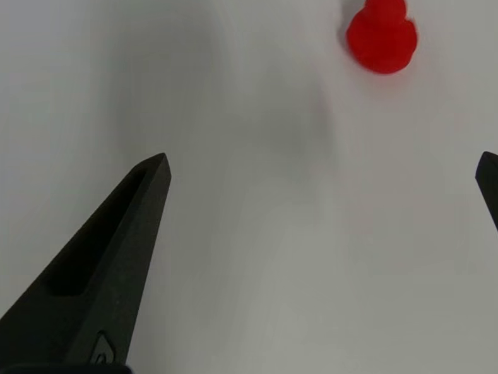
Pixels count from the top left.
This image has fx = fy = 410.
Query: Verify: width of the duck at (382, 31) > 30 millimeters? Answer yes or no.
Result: yes
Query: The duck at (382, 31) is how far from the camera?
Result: about 10.1 inches
